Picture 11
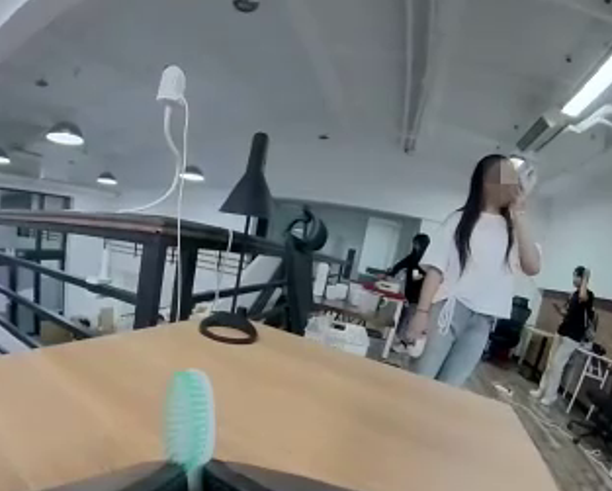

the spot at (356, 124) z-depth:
520 cm
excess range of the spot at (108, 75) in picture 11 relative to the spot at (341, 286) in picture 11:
135 cm
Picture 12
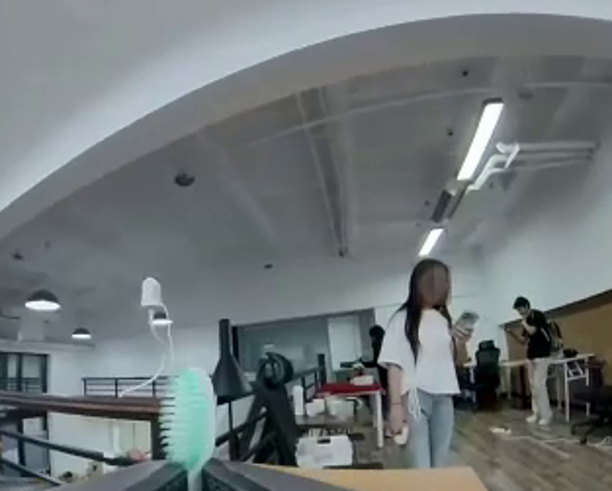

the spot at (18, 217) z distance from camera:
132 cm
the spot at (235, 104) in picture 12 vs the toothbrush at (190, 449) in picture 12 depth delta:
112 cm
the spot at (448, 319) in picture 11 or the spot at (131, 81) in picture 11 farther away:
The spot at (131, 81) in picture 11
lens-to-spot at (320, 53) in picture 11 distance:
355 cm
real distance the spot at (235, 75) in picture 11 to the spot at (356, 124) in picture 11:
221 cm
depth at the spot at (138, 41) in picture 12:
144 cm
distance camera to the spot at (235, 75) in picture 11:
384 cm
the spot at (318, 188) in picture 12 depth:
423 cm
